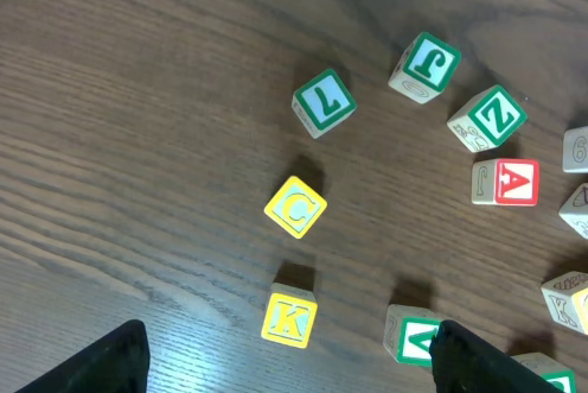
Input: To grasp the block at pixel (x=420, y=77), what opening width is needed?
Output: 3.4 cm.
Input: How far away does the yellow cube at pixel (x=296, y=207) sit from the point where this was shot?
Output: 24.3 cm.
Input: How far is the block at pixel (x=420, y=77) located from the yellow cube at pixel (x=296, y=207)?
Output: 11.4 cm.
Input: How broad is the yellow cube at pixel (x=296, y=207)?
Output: 3.0 cm.
